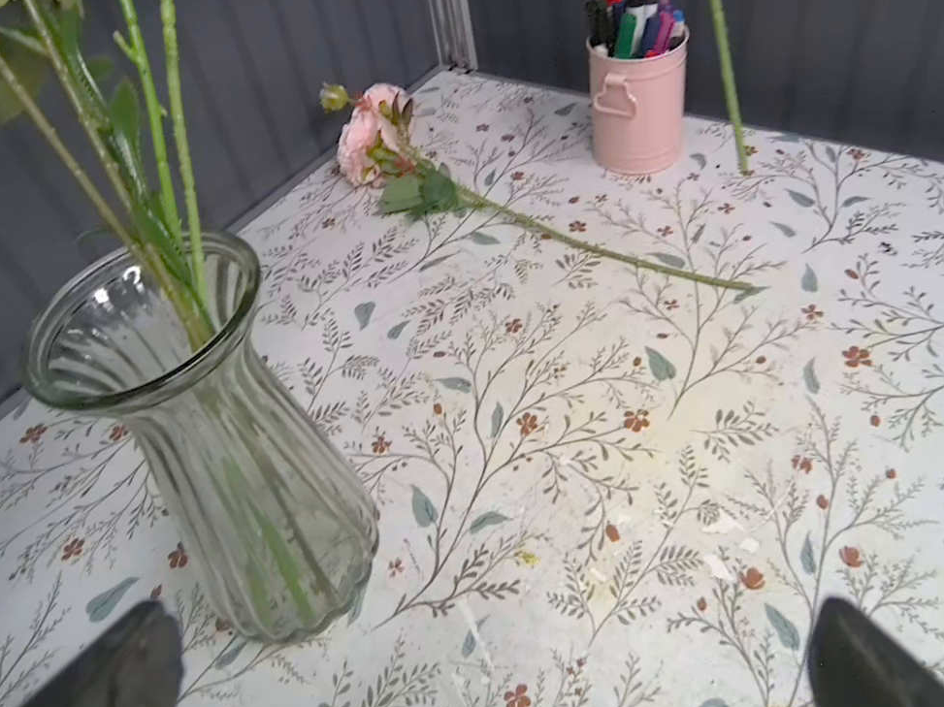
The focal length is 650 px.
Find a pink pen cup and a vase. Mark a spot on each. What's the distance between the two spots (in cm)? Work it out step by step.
Pink pen cup: pixel (638, 89), depth ≈ 59.8 cm
Vase: pixel (264, 494), depth ≈ 31.0 cm
Offset in the image plane ≈ 35.1 cm
Depth offset = 59.8 − 31.0 = 28.8 cm
Straight-line distance = √(offset in the image plane² + depth offset²) = √(35.1² + 28.8²) = 45.4 cm
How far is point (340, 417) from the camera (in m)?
0.490
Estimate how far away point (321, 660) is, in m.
0.367
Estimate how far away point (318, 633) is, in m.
0.375
